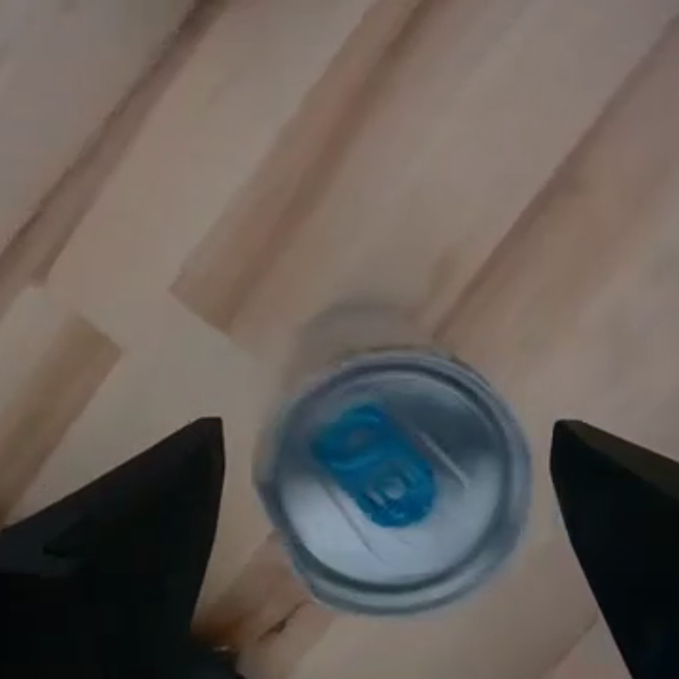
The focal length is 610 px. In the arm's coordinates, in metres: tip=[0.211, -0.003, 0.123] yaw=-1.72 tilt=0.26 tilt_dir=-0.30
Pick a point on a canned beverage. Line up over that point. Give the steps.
Canned beverage: pixel (393, 461)
Going straight down, the gripper lands at: (400, 448)
Gap right in the picture ≈ -0.002 m
Gap up in the picture ≈ -0.002 m
Picture right, in the arm's axes = (cos(yaw), sin(yaw)) = (cos(-1.72), sin(-1.72)) = (-0.149, -0.989)
Picture up, in the arm's axes = (-sin(yaw), cos(yaw)) = (0.989, -0.149)
Move = gap right * picture right + gap up * picture up = -0.002 * (-0.149, -0.989) + (-0.002) * (0.989, -0.149) = (-0.002, 0.002) m
Goal = tip + move = (0.211, -0.003) + (-0.002, 0.002) = (0.209, -0.001) m
Length of the move = sqrt((-0.002)^2 + 0.002^2) = 0.003 m
Already lined up (within 0.02 m)? 0.003 < 0.02, so yes
